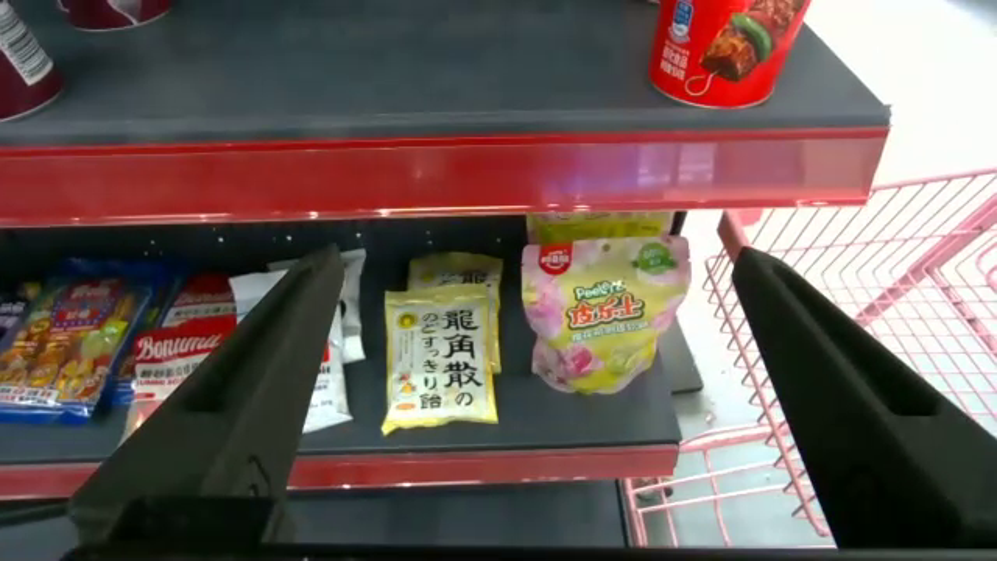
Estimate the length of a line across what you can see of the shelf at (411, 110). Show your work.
Physical size: about 42.5 cm
Edge pixels: (41, 113), (883, 107)
Size in the image = sqrt((883 - 41)^2 + (113 - 107)^2) = 842 px
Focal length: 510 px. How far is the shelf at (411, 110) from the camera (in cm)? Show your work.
Depth = focal length * physical size / size in the image = 510 * 42.5 / 842 = 25.7 cm
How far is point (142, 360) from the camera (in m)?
0.613
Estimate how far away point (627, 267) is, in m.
0.514
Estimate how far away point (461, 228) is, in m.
0.714
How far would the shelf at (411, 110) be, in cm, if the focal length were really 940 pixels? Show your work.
Depth = focal length * physical size / size in the image = 940 * 42.5 / 842 = 47.4 cm
